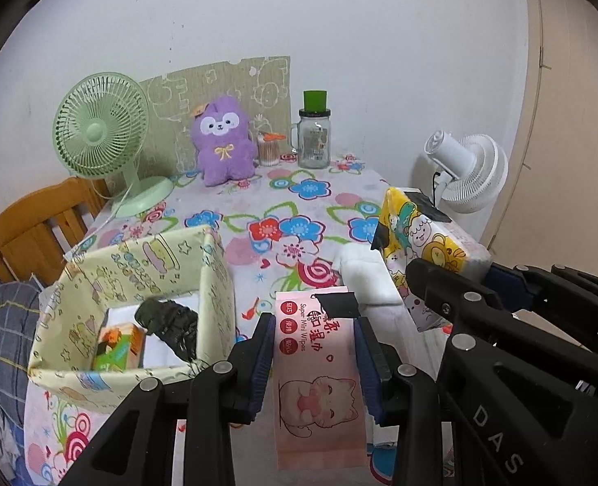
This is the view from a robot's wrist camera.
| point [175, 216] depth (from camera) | 452 mm. |
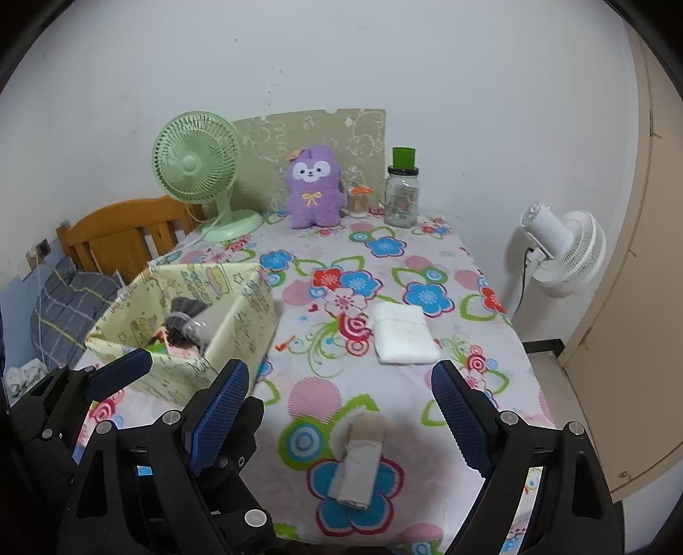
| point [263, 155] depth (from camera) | 641 mm. |
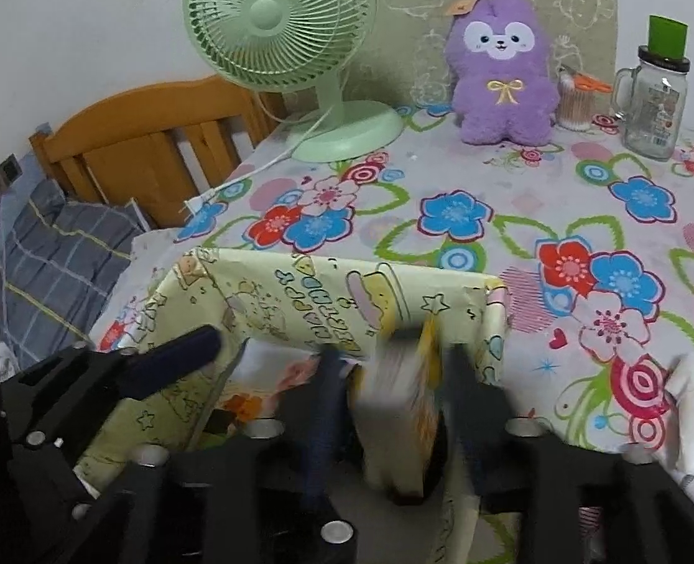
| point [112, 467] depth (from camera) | 171 mm. |
